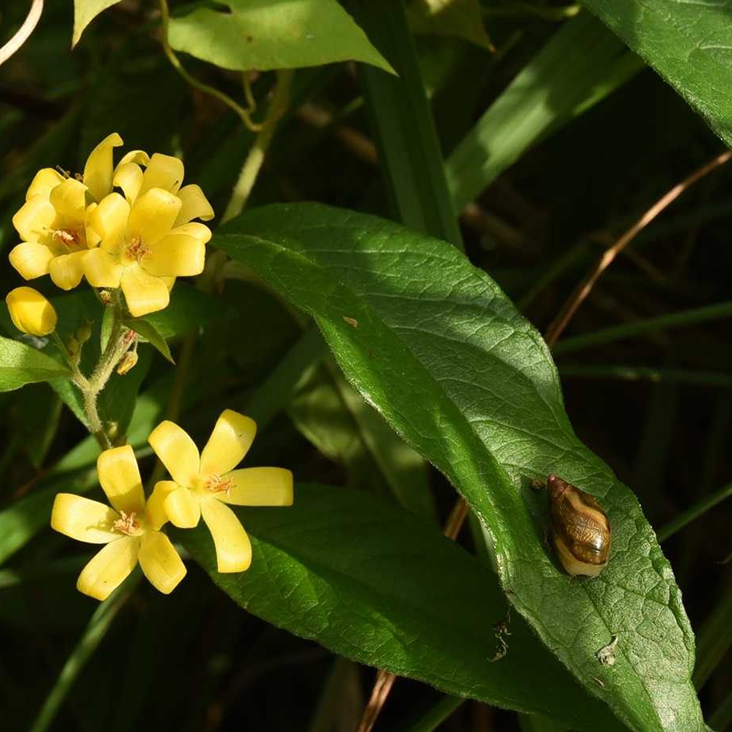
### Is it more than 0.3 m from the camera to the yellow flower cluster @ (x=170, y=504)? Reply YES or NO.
NO

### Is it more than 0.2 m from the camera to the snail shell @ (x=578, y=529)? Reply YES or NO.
NO

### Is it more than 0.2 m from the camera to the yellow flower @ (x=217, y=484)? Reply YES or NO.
NO

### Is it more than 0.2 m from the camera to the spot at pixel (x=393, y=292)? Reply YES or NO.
NO

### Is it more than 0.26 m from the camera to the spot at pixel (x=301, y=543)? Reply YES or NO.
NO

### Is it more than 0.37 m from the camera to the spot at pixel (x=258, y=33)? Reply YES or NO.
NO

